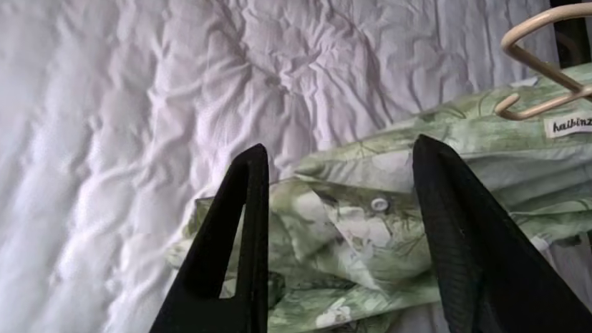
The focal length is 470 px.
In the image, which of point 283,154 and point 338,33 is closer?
point 283,154

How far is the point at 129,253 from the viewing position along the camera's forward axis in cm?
54.7

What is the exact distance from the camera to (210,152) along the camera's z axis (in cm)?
63.3

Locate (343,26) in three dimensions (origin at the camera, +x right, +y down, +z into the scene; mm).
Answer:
(84, -246, 810)

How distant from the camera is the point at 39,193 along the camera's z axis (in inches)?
21.00

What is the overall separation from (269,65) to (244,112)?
0.103 m

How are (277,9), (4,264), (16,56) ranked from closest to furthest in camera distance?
1. (4,264)
2. (16,56)
3. (277,9)

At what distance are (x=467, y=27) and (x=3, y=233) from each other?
868 mm

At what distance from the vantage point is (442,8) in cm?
91.9

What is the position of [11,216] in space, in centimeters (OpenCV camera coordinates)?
(-31.9, 5.6, 51.2)

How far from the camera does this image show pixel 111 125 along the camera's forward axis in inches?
23.45

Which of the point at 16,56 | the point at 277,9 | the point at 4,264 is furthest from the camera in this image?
the point at 277,9

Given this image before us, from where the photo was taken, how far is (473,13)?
3.108ft

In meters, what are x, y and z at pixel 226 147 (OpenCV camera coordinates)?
(-0.096, -0.026, 0.642)

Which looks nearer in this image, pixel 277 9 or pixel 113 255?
pixel 113 255

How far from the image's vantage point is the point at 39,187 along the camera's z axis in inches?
21.09

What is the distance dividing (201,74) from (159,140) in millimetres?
123

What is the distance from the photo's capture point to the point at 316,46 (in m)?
0.775

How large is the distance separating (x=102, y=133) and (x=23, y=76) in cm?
11.8

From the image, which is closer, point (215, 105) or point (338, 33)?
point (215, 105)

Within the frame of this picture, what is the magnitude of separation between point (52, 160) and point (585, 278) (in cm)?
86.0

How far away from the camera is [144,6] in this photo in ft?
2.217
